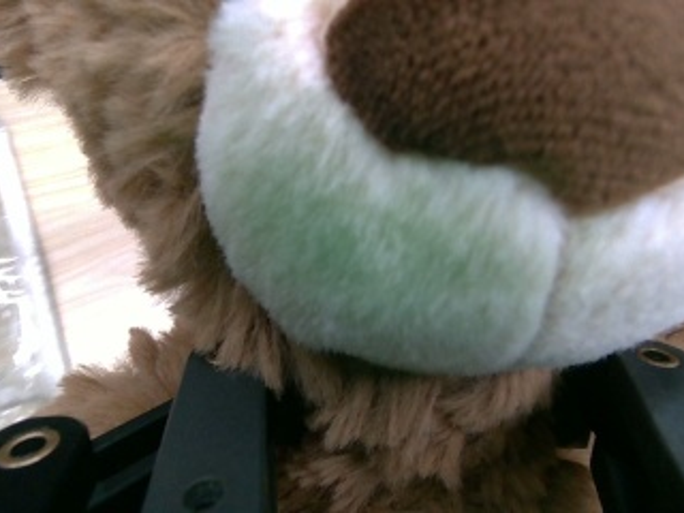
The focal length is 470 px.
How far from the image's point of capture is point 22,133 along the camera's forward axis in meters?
0.309

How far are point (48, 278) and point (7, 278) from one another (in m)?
0.019

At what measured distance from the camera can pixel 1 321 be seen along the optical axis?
0.810ft

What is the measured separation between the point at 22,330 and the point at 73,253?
0.049 meters

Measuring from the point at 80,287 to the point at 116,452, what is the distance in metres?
0.223

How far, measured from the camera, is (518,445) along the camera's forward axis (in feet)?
0.242

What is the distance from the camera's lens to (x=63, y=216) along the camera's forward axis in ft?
0.927

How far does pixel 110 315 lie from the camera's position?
0.257 m

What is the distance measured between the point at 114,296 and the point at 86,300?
0.54 inches

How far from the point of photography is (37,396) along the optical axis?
231 millimetres

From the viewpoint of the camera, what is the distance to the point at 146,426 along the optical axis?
72 mm

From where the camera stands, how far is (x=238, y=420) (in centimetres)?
6.4

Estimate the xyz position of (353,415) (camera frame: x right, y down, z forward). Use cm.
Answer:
(0.2, 2.4, 7.0)

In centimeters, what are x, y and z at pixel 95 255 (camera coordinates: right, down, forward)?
(-14.0, -0.1, 27.3)
